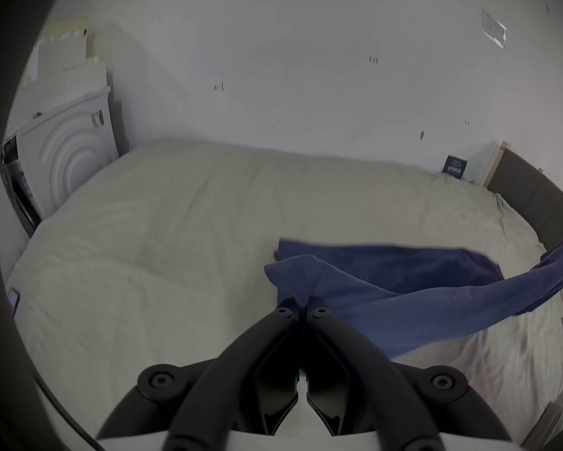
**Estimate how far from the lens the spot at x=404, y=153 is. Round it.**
83 cm

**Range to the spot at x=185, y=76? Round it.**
68 cm

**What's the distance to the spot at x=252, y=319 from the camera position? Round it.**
29 cm

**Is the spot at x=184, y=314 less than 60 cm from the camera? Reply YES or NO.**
YES

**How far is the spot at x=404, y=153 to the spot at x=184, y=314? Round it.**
107 cm

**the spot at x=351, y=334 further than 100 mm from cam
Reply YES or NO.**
NO

